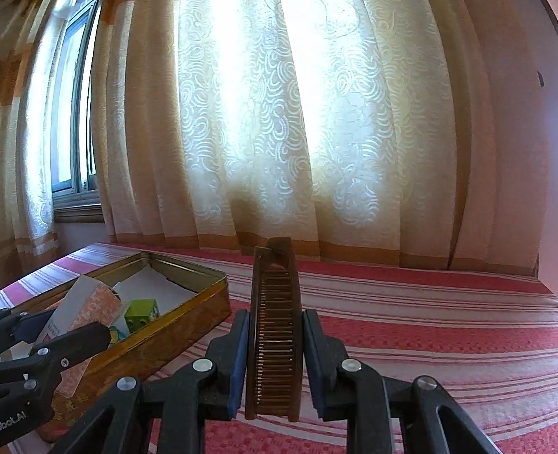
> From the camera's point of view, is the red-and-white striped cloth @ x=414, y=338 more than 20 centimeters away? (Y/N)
Y
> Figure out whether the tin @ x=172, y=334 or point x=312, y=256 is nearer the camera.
The tin @ x=172, y=334
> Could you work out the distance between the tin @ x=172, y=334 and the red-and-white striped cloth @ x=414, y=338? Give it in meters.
~0.262 meters
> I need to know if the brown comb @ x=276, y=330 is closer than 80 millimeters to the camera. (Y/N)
N
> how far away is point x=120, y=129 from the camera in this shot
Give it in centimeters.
~48.0 centimeters
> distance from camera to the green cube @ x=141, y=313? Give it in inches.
~9.2 inches
